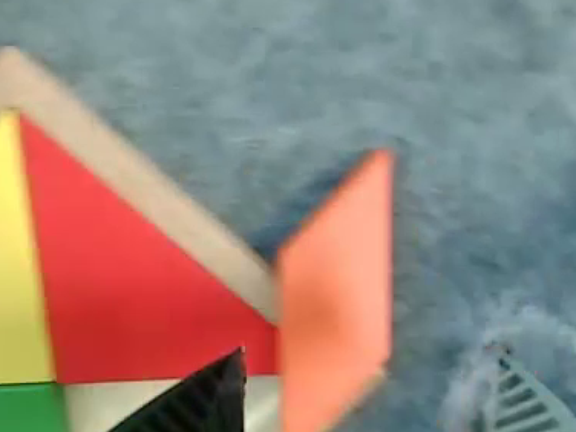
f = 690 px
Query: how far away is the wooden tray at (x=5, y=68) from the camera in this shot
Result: Approximately 163 millimetres.
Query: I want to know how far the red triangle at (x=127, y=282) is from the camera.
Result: Looks like 171 millimetres.
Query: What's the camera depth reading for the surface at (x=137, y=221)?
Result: Maybe 168 millimetres.
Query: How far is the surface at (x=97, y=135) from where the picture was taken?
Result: 165 millimetres.
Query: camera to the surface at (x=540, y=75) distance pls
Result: The depth is 170 millimetres.
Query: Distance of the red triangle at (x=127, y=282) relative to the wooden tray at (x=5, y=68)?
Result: I'd say 58 millimetres.
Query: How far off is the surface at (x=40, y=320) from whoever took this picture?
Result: Somewhere near 173 millimetres.
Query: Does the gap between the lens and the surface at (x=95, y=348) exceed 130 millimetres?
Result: yep
